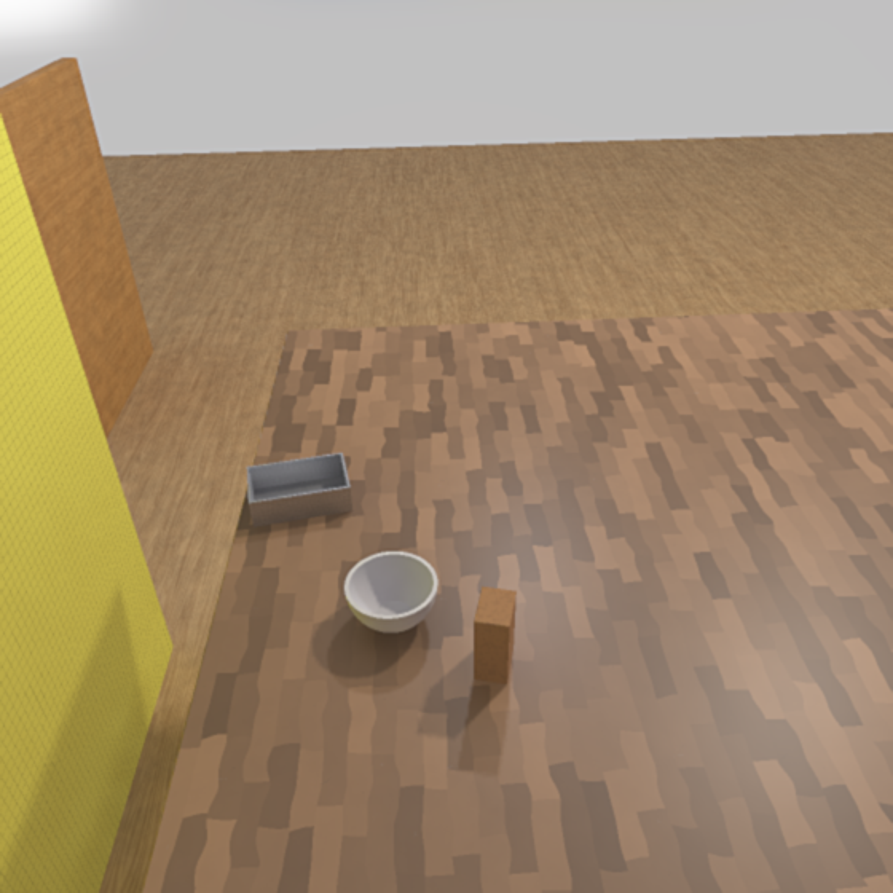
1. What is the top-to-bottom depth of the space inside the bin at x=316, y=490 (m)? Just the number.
0.031
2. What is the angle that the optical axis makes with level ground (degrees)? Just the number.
35
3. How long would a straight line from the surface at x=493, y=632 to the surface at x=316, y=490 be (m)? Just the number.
0.334
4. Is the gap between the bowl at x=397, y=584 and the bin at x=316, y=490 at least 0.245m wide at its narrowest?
no
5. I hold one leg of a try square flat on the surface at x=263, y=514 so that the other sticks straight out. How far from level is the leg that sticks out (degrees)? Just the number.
0
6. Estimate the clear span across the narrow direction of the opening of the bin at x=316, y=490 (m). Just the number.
0.061
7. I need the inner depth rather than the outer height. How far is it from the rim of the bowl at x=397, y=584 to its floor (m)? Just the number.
0.041
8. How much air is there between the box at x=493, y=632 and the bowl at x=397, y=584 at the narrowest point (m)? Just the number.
0.046
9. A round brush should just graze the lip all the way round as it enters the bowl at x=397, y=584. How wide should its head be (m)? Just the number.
0.078
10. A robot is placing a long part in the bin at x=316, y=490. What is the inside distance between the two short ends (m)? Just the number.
0.104
